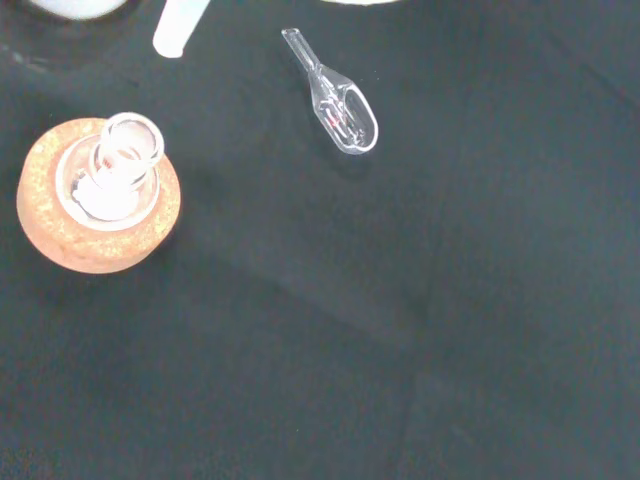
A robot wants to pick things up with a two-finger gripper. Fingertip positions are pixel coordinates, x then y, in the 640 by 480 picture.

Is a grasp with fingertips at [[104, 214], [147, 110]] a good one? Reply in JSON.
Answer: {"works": true}

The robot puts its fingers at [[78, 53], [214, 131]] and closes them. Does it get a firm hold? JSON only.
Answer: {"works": false, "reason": "misses"}

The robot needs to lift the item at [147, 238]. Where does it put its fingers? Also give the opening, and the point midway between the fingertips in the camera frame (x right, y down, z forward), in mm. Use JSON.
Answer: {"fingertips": [[46, 115], [194, 186]], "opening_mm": 74, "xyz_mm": [-96, -43, 297]}

